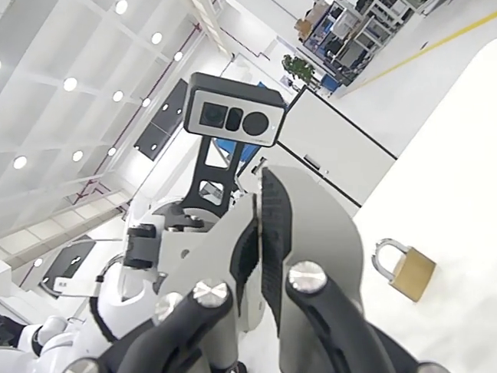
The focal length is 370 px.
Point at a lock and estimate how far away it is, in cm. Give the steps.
Position in the image: (407, 270)
Opposite edges: (390, 284), (414, 248)
Span in the image = sqrt((414 - 390)^2 + (284 - 248)^2) = 43 px
True span: about 4.3 cm
Depth = focal length * true span / span in the image = 370 * 4.3 / 43 = 37.0 cm
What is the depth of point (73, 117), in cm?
538.7
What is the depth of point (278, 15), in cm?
510.5
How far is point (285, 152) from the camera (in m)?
2.33
